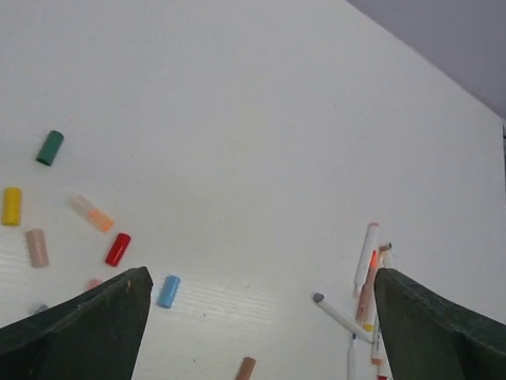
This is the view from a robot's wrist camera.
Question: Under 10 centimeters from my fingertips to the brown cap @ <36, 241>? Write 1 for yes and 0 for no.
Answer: 0

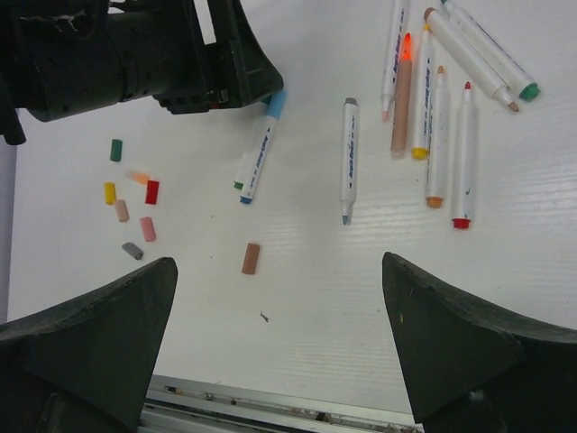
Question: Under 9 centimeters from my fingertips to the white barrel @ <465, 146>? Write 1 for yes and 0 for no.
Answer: 0

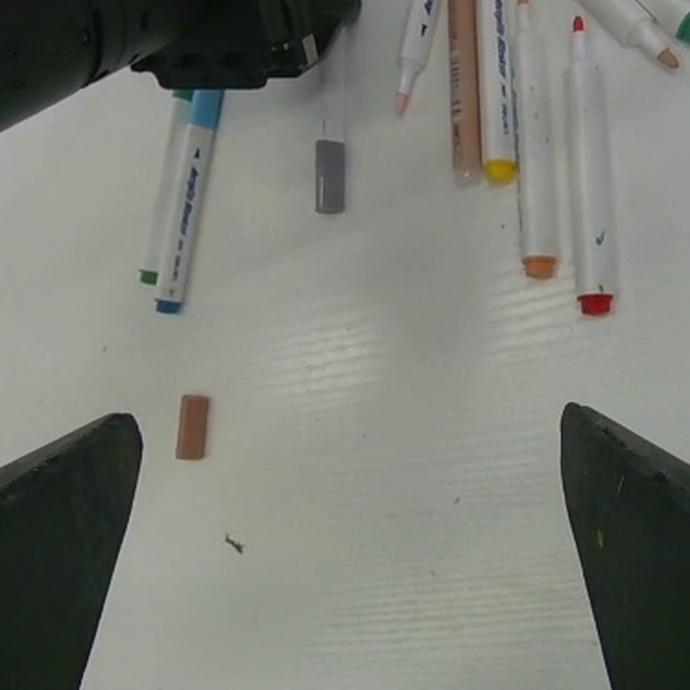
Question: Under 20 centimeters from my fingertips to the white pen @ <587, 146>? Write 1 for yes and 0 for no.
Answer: 1

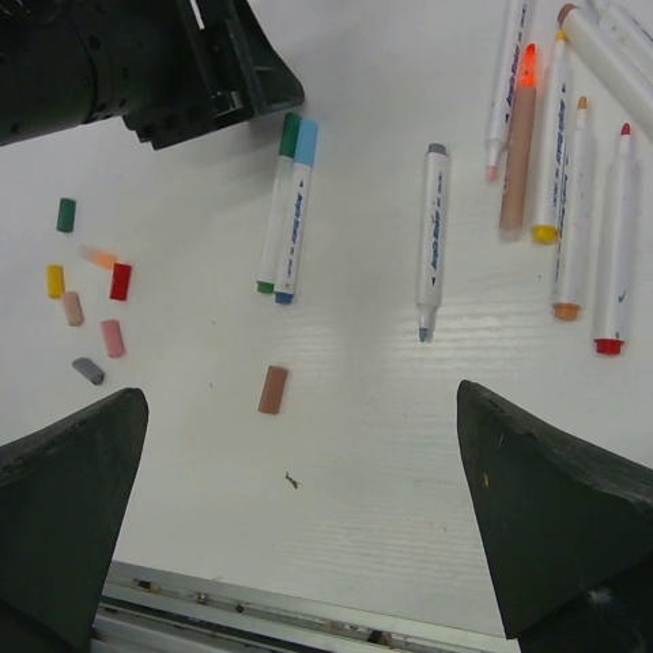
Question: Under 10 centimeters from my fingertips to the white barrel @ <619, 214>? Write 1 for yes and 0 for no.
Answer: 0

